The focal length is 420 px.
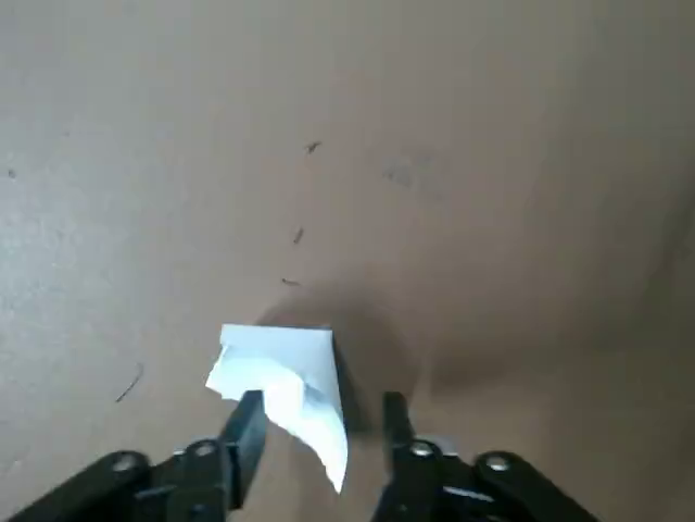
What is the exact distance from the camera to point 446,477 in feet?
0.318

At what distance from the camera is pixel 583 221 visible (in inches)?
6.75

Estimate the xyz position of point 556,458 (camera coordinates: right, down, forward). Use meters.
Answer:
(0.091, 0.086, 0.183)

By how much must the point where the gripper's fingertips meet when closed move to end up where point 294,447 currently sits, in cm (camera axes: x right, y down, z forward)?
(-1.5, 2.5, 2.5)

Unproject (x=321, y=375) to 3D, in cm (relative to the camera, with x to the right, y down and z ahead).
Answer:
(-1.0, 4.1, 15.5)

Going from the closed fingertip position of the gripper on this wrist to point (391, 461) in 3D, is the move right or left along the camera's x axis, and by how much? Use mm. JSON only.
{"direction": "right", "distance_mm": 19}

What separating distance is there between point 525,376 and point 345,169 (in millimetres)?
115

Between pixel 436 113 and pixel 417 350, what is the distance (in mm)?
97

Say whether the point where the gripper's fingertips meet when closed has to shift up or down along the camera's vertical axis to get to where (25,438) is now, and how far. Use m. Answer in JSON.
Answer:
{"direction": "down", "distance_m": 0.021}

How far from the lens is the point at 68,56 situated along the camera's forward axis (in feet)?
0.533

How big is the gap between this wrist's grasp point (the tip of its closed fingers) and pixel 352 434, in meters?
0.033

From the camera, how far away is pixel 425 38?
0.163 meters

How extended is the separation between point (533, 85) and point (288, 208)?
109 mm

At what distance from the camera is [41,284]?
172mm

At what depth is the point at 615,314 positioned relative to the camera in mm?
176

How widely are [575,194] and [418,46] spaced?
0.086 metres

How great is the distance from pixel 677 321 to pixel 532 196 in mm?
83

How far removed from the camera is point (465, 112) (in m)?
0.166

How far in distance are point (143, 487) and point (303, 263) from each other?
0.311 ft

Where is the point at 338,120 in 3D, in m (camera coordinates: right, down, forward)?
(-0.004, -0.056, 0.166)

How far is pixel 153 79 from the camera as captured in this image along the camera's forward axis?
6.45 inches

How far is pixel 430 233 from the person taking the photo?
0.562 feet
